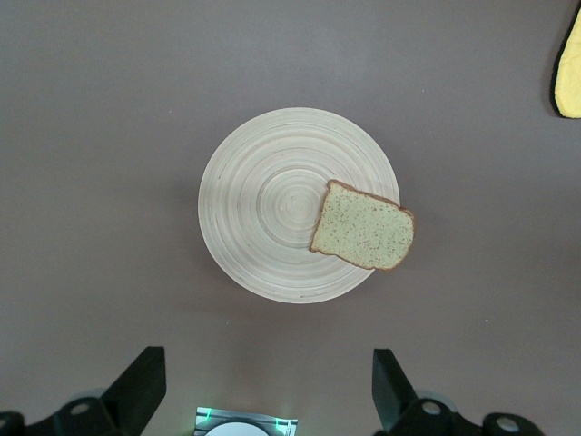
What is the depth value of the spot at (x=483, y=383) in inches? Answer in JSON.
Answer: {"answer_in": 26}
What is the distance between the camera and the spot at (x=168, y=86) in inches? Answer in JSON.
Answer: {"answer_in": 20}
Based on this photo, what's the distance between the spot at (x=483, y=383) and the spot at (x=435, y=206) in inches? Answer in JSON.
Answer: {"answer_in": 15}
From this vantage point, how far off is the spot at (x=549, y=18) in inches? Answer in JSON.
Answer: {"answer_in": 19}
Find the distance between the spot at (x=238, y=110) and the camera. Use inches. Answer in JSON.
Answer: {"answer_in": 20}
